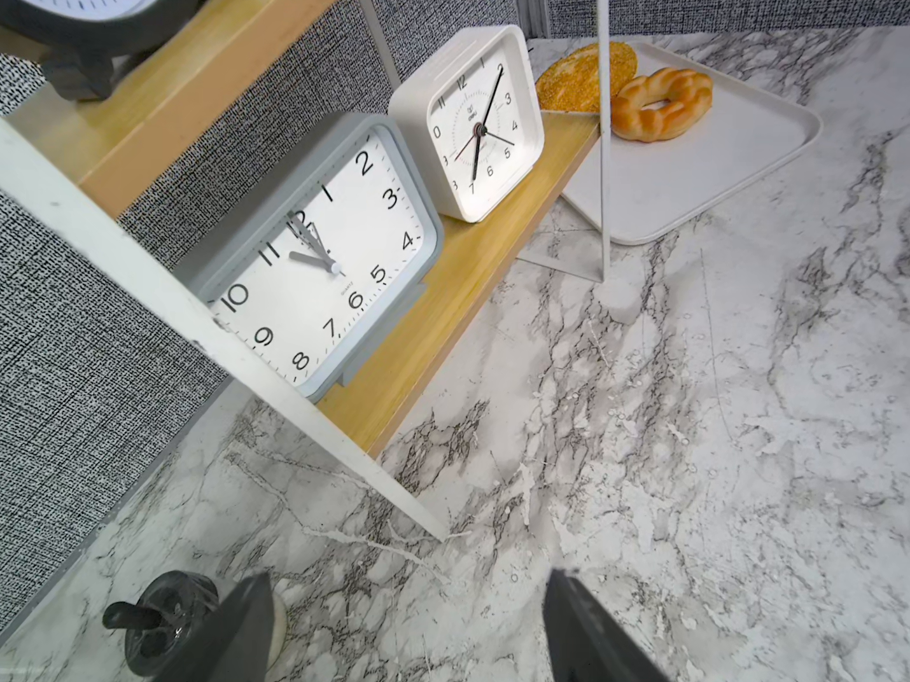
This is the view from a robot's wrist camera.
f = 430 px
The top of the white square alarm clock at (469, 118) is twenty-four centimetres above the tabletop.
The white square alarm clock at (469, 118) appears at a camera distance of twenty-six centimetres.
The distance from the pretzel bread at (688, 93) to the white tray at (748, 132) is seven centimetres.
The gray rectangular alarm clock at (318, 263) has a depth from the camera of twenty-four centimetres.
